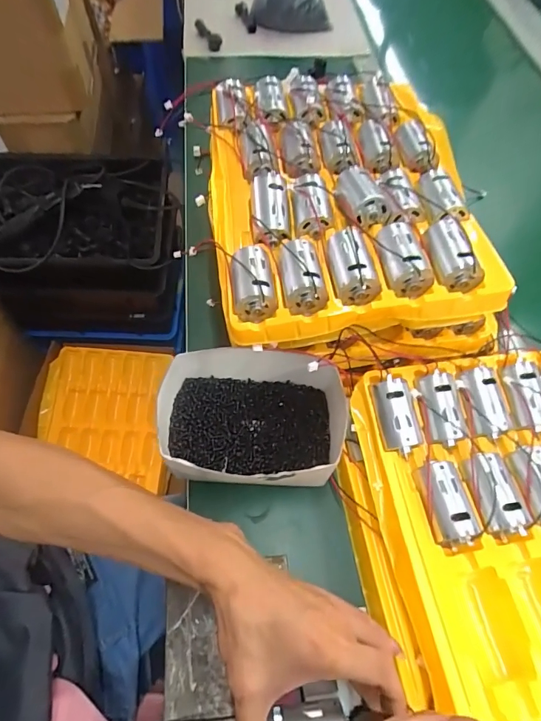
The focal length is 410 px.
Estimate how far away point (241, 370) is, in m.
0.331
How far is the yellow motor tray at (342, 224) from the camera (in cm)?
42.2
